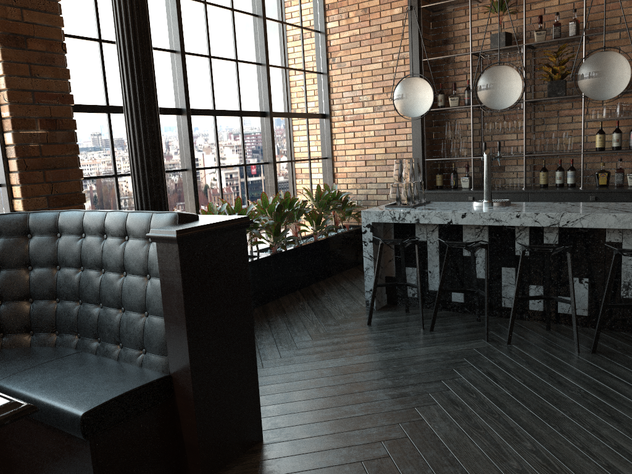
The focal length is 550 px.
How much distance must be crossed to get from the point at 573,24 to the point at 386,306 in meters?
3.42

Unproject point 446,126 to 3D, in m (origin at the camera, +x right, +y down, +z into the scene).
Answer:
(1.52, -1.29, 6.39)

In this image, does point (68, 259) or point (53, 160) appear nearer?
point (68, 259)

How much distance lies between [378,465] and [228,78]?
4.24 metres

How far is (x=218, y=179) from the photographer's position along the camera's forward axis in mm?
5528

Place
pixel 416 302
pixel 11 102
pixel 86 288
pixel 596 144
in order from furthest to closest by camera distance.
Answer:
pixel 596 144
pixel 416 302
pixel 11 102
pixel 86 288

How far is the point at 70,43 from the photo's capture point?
4166mm

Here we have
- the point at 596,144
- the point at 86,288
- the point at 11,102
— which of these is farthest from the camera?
the point at 596,144

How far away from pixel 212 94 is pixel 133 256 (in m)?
3.18

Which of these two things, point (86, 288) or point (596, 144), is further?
point (596, 144)

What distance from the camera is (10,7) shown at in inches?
141

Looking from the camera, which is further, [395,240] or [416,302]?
[416,302]

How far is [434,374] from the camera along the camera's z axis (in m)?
3.47

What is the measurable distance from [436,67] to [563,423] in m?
4.86

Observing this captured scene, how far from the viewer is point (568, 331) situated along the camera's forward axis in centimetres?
408

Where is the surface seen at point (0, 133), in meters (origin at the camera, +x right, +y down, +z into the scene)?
(-2.12, -0.70, 3.69)

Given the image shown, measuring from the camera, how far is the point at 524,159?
585cm

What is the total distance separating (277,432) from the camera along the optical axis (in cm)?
286

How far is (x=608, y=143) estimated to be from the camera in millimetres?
5707

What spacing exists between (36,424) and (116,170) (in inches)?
103

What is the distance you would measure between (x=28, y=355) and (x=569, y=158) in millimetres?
5466

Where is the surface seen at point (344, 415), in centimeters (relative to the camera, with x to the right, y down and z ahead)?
(15, 98, 300)

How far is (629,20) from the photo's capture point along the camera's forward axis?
5.43m
